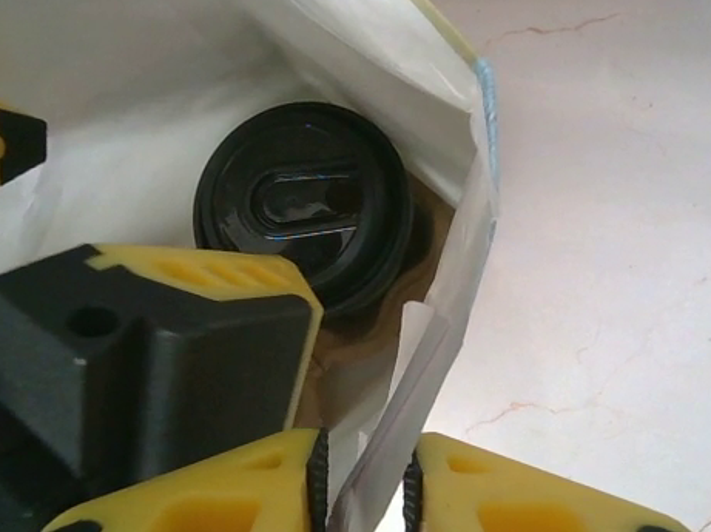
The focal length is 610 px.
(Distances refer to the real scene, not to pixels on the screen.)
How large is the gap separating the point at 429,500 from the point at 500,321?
267mm

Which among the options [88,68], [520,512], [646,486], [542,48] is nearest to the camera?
[520,512]

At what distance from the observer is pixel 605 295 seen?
0.320 metres

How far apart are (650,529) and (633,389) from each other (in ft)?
0.904

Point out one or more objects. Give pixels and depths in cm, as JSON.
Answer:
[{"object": "desk", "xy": [639, 258], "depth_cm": 31.8}]

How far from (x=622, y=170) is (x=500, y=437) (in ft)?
0.517

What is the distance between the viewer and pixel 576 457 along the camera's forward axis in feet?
1.039

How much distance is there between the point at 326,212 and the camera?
234 millimetres

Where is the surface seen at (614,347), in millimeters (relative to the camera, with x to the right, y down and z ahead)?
(135, 43, 317)

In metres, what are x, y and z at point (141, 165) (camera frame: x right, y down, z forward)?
(-0.101, -0.047, 0.283)

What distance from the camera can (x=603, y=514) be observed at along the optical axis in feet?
0.220

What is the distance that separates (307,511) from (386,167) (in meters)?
0.174

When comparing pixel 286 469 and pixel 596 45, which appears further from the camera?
pixel 596 45

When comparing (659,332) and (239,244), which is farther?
(659,332)

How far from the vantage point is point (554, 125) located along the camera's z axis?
333mm

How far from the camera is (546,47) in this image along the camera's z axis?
0.338 m

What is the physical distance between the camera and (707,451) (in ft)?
0.994

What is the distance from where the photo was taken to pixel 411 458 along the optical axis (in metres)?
0.092
